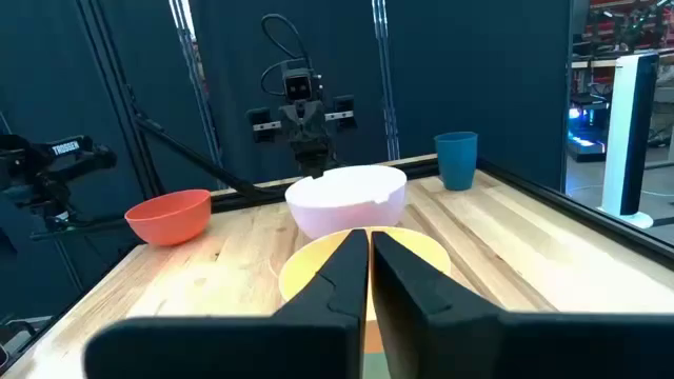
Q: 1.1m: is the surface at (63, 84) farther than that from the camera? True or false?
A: True
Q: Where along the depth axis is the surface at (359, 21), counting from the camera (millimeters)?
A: Approximately 1532mm
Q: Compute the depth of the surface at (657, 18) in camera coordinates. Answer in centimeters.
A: Approximately 310.6cm
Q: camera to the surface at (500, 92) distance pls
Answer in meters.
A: Approximately 1.637m
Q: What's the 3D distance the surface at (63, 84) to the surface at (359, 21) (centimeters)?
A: Approximately 132.4cm
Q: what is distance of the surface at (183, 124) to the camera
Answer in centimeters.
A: Approximately 167.8cm
